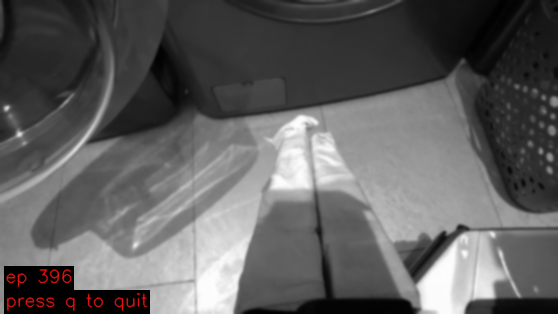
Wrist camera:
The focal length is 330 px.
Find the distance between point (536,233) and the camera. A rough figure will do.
About 18 inches.
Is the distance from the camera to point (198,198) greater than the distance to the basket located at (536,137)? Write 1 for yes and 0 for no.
1
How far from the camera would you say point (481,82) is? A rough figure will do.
Somewhere near 33 inches.
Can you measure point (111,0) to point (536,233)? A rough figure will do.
Roughly 24 inches.
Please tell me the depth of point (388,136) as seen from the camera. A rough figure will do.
That's 31 inches.
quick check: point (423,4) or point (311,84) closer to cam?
That would be point (423,4).
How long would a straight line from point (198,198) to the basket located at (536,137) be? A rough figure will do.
About 27 inches.
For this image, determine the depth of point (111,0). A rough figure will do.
I'd say 14 inches.
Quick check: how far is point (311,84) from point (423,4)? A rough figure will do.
Just about 11 inches.
